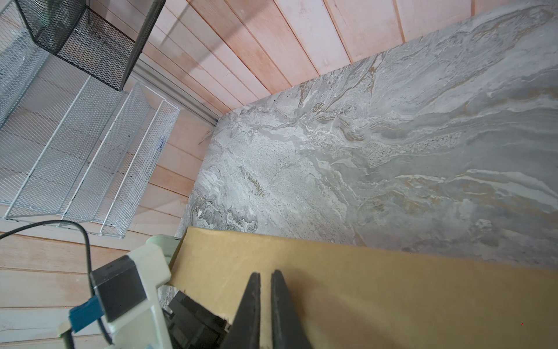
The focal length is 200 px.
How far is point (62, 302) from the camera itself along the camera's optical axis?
472 millimetres

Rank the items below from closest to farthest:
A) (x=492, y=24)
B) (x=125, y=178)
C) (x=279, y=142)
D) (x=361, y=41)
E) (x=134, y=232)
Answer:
(x=492, y=24) < (x=361, y=41) < (x=279, y=142) < (x=125, y=178) < (x=134, y=232)

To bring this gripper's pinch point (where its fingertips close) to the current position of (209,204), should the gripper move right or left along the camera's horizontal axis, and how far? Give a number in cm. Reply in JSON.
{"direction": "left", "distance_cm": 13.9}

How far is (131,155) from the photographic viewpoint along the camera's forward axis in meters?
0.537

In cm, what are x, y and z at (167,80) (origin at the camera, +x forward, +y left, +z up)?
(58.3, 29.3, 25.3)

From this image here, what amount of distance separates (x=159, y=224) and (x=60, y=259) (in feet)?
0.718

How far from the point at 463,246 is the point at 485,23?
0.232m

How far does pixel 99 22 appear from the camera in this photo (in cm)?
38.8

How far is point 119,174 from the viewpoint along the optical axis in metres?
0.520

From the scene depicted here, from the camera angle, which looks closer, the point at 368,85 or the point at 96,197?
the point at 368,85

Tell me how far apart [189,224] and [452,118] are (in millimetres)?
544

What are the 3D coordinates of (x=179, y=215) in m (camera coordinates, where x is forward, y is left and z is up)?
(0.647, 0.283, -0.137)

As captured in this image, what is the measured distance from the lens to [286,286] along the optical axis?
8.0 cm

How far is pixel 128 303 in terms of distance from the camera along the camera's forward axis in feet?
0.473

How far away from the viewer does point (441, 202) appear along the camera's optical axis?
188 mm

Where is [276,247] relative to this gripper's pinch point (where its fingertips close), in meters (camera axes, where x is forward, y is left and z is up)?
(0.010, -0.007, 0.012)

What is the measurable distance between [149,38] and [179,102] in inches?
7.07

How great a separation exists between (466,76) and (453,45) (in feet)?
0.163

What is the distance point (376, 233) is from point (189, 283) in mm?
194

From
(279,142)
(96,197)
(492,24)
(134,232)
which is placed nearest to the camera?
(492,24)

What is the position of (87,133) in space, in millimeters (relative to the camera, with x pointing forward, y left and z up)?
(477, 436, 86)

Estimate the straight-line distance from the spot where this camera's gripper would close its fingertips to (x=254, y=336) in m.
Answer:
0.034

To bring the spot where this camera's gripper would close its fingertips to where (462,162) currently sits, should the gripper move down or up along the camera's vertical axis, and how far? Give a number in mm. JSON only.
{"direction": "up", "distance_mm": 59}

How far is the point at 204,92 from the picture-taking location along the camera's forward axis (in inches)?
23.31

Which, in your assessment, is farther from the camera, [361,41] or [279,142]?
[279,142]

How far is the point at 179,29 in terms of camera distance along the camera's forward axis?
1.335 feet

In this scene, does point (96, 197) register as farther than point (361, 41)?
Yes
